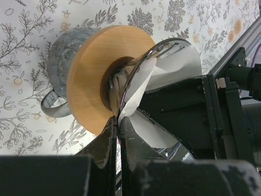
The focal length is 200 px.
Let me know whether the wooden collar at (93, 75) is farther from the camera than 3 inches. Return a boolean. True
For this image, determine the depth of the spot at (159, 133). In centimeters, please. 19.9 centimeters.
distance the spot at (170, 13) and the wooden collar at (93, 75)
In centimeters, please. 27.7 centimeters.
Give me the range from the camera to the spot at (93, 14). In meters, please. 0.285 meters.
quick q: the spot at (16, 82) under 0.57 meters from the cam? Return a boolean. True
